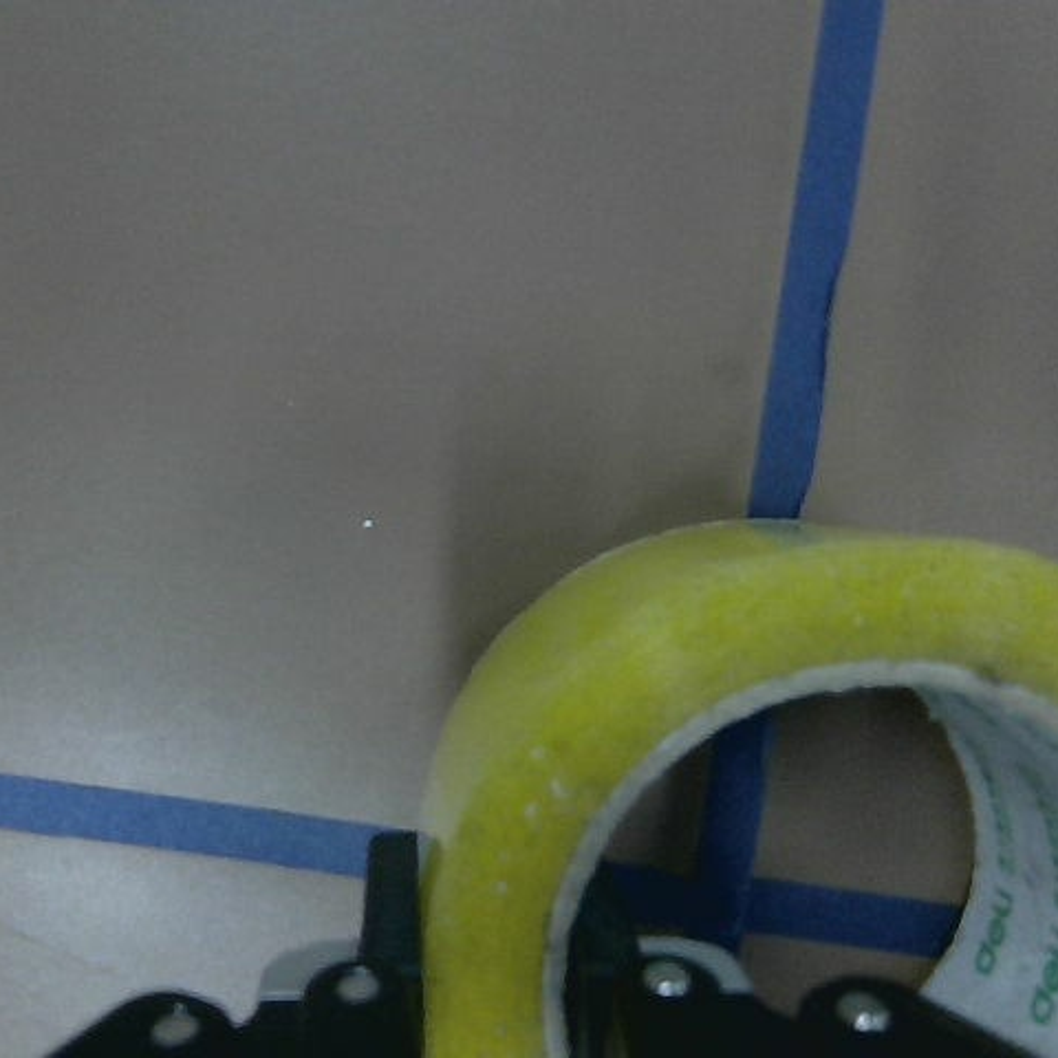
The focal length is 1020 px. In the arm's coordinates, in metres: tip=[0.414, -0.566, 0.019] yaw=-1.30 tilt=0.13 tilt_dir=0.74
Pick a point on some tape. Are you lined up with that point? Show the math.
Tape: at (693, 629)
Spot straight below the gripper: (482, 900)
Error right in the picture ≈ 0.026 m
Error up in the picture ≈ 0.045 m
Picture right, in the arm's axes = (cos(yaw), sin(yaw)) = (cos(-1.30), sin(-1.30)) = (0.267, -0.964)
Picture up, in the arm's axes = (-sin(yaw), cos(yaw)) = (0.964, 0.267)
Move = error right * picture right + error up * picture up = 0.026 * (0.267, -0.964) + 0.045 * (0.964, 0.267) = (0.050, -0.013) m
Target = tip + move = (0.414, -0.566) + (0.050, -0.013) = (0.464, -0.579) m
Distance to move = sqrt(0.050^2 + (-0.013)^2) = 0.052 m
Lined up (within 0.02 m)? 0.052 >= 0.02, so no
